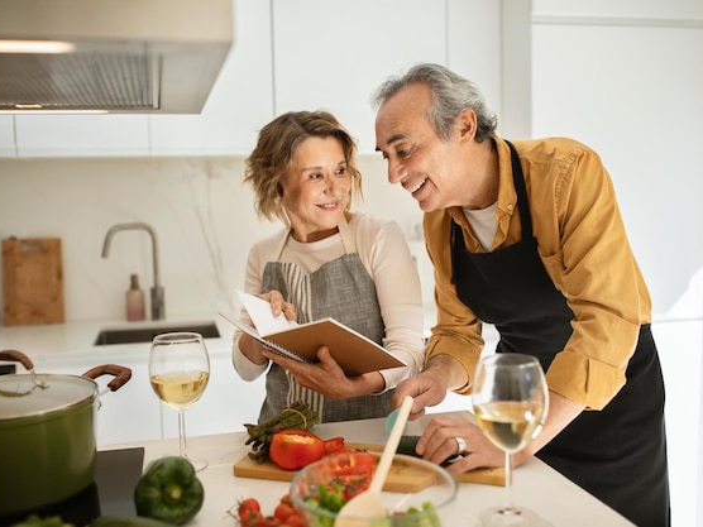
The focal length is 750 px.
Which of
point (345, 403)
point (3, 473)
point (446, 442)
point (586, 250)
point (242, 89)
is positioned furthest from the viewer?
point (242, 89)

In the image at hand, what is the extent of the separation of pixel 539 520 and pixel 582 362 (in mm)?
390

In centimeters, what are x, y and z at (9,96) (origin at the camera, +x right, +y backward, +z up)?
(-63, -137, 31)

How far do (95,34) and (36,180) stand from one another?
269 centimetres

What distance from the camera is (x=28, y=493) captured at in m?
1.11

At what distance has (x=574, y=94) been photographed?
9.90 ft

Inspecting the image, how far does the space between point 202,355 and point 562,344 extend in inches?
40.0

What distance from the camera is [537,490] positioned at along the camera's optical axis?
125 cm

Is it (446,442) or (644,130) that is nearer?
(446,442)

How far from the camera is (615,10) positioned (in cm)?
303

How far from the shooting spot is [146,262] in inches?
137

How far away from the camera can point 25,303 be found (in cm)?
333

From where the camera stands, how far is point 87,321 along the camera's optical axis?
3414 millimetres

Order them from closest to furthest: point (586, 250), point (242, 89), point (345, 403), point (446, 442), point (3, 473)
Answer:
point (3, 473) → point (446, 442) → point (586, 250) → point (345, 403) → point (242, 89)

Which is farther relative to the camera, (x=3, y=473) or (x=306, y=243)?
(x=306, y=243)

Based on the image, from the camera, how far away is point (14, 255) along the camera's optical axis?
3.30 m

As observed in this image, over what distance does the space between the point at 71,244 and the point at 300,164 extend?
1.85 meters

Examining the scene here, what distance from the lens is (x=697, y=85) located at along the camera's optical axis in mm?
3117

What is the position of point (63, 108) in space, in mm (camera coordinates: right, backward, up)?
(-576, -1494, 312)

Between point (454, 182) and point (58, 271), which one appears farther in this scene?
point (58, 271)

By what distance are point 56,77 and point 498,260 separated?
1.07 meters

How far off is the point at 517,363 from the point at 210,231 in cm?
263

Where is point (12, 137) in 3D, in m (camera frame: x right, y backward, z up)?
(-1.34, -2.93, 0.50)
